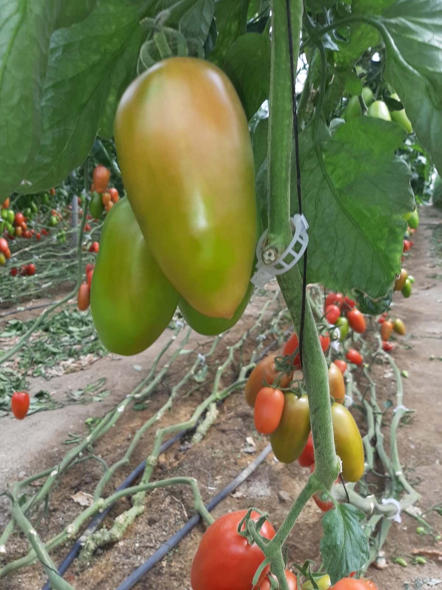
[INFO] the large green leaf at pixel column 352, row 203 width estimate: 7.4 cm.
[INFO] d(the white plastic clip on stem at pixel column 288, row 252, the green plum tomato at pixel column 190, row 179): 4.6 cm.
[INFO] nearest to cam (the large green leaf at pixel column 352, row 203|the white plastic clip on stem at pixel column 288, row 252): The white plastic clip on stem.
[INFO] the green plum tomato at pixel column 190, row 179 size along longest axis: 9.3 cm.
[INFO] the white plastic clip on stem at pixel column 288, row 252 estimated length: 3.1 cm.
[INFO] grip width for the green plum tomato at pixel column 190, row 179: 4.5 cm.
